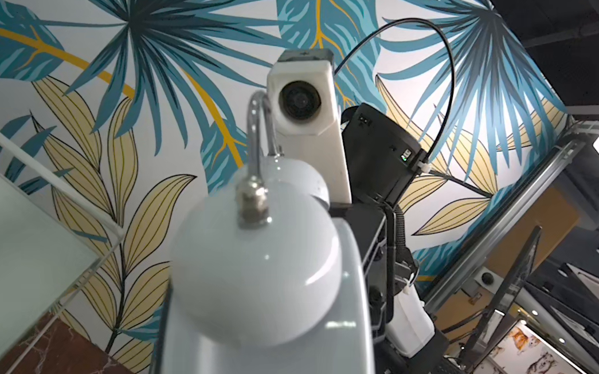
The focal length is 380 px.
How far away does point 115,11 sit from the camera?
64.8cm

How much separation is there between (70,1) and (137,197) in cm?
32.8

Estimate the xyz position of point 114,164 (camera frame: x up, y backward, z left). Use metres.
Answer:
(0.038, -0.693, 0.335)

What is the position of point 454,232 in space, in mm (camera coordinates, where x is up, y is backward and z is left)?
(-90, -820, -329)

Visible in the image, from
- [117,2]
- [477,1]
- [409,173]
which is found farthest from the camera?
[477,1]

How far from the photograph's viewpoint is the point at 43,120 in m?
0.665

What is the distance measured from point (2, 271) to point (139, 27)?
55.3 cm

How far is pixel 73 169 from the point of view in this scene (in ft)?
2.250

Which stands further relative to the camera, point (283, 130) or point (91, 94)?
point (91, 94)

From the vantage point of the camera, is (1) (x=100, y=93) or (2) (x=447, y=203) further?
(2) (x=447, y=203)

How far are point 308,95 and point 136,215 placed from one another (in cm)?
61.1

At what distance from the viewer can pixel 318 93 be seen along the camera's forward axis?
195 mm

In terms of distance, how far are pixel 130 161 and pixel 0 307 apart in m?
0.542

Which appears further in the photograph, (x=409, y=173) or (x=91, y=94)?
(x=91, y=94)

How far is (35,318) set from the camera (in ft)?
0.654

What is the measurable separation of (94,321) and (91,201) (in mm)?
220

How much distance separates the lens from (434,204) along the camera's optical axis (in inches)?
31.38

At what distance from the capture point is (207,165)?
715mm

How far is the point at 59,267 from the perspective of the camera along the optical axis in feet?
0.794

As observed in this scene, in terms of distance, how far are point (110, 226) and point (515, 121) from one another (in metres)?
0.814

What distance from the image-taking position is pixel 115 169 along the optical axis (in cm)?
69.5

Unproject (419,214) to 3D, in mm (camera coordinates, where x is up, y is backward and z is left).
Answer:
(-53, -797, -248)

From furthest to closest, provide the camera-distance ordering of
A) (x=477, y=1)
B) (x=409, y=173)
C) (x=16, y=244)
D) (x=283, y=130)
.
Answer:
(x=477, y=1) → (x=409, y=173) → (x=16, y=244) → (x=283, y=130)
